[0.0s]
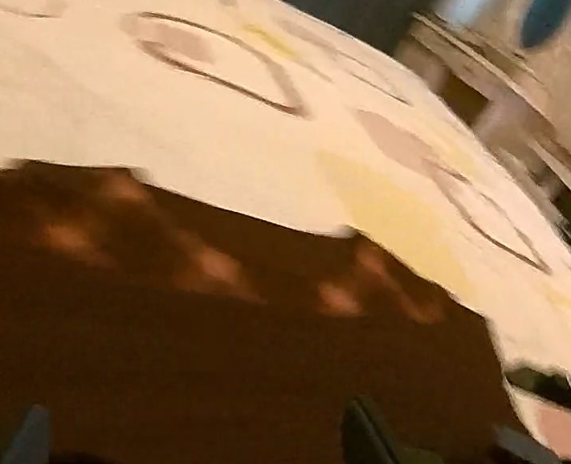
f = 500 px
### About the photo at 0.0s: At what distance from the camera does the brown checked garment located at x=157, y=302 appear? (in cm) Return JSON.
{"result_cm": 24.6}

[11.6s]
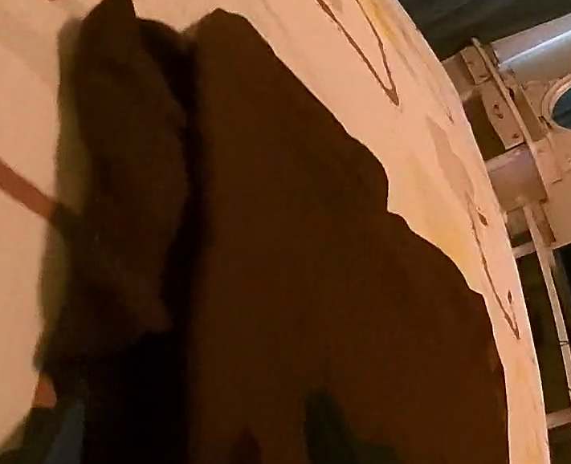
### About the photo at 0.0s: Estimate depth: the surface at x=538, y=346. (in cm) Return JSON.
{"result_cm": 50.9}

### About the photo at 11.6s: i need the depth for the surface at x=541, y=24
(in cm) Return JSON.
{"result_cm": 286.9}

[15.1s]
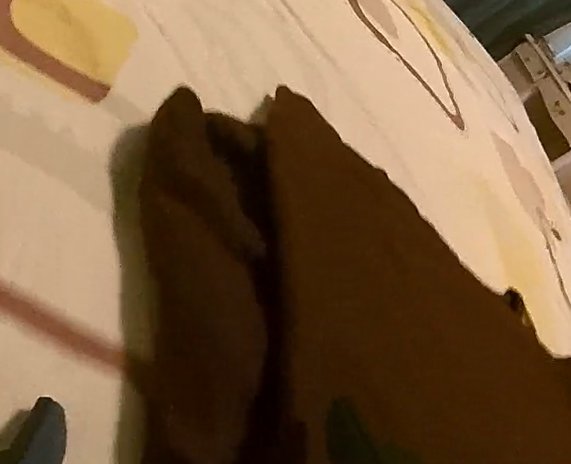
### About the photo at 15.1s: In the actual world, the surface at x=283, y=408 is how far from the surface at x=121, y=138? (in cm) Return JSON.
{"result_cm": 10.7}

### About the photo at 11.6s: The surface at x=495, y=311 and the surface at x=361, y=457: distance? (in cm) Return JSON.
{"result_cm": 65.4}

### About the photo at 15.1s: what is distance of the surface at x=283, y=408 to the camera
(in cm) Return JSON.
{"result_cm": 13.3}

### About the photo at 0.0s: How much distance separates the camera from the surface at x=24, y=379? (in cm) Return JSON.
{"result_cm": 17.1}

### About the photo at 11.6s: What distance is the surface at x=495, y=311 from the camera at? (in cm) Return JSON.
{"result_cm": 66.9}

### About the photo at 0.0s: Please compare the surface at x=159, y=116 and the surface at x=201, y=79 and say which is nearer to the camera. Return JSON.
{"result": "surface at x=159, y=116"}

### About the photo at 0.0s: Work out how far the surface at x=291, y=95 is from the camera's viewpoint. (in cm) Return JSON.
{"result_cm": 68.7}

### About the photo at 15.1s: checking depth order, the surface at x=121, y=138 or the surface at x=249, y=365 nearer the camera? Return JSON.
{"result": "surface at x=249, y=365"}

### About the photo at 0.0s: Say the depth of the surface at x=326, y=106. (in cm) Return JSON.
{"result_cm": 73.2}

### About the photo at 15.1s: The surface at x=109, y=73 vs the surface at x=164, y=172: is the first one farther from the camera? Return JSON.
{"result": true}

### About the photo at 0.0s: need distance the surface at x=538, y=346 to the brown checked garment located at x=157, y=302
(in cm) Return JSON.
{"result_cm": 46.0}

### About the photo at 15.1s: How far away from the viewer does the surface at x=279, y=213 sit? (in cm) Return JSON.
{"result_cm": 17.6}

